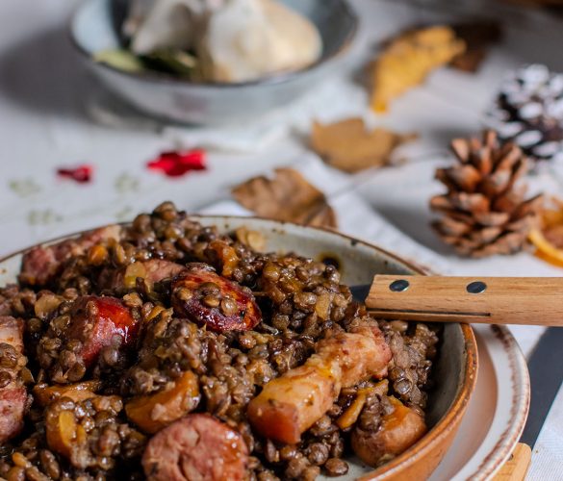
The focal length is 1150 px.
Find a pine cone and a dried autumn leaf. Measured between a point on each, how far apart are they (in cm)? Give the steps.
Pine cone: at (485, 198), depth ≈ 48.9 cm
Dried autumn leaf: at (355, 144), depth ≈ 57.3 cm
Gap across the image ≈ 5.8 cm
Depth gap = 57.3 − 48.9 = 8.4 cm
Distance = √(gap across the image² + depth gap²) = √(5.8² + 8.4²) = 10.2 cm
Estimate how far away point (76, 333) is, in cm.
36.8
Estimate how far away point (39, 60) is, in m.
0.652
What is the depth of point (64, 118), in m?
0.609
